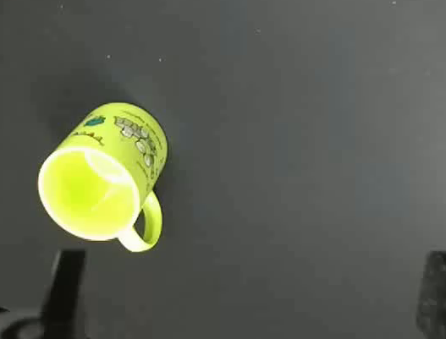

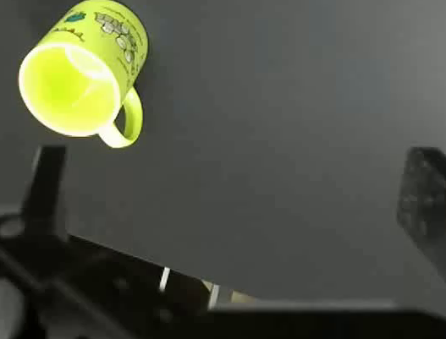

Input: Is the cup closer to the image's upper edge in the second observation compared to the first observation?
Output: Yes
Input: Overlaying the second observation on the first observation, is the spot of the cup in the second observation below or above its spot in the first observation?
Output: Above
